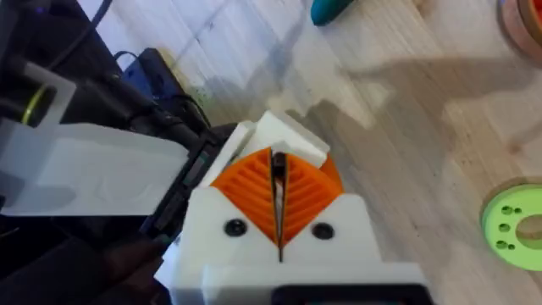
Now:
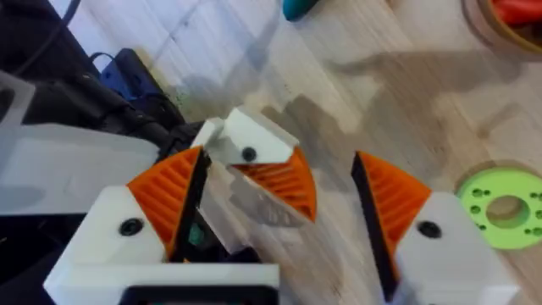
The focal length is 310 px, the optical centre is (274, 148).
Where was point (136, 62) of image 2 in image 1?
[159, 62]
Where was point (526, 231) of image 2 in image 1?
out of view
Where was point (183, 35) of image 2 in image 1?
[207, 36]
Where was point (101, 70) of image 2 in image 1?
[123, 69]
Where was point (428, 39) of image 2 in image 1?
[460, 48]
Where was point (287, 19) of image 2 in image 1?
[314, 23]
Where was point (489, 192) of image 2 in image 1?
[520, 210]
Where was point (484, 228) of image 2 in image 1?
[513, 247]
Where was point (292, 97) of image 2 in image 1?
[315, 102]
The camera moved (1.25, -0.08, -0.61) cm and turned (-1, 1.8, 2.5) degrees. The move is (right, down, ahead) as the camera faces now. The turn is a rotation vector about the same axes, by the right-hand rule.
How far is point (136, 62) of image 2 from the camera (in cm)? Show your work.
In image 1: (159, 62)
Lens distortion: small
With the camera's turn undone = (159, 62) rotated by (1, -1.8, -2.5) degrees = (143, 60)
Shift in x = 143 − 136 = 7 px, too small to triangulate
Depth ≈ 42.1 cm
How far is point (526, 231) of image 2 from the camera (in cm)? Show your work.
In image 1: out of view, so can't triangulate
Depth ≈ 32.1 cm
